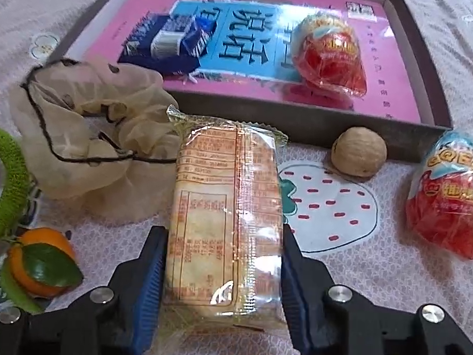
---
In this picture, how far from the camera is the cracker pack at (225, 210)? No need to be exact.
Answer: 0.11m
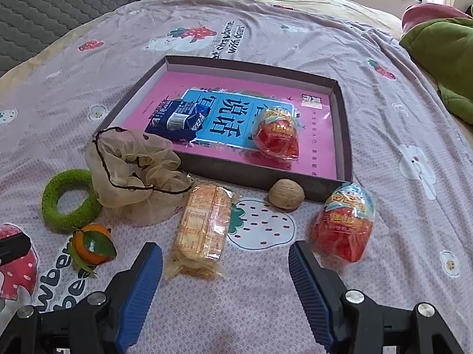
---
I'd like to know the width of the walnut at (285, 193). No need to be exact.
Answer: 0.03m
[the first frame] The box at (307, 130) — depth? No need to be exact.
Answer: 0.19m
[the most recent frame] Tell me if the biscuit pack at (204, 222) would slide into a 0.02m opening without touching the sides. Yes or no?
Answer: No
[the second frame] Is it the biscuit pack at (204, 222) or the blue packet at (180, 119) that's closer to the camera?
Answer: The biscuit pack
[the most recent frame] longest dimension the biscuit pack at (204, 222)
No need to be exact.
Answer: 0.08m
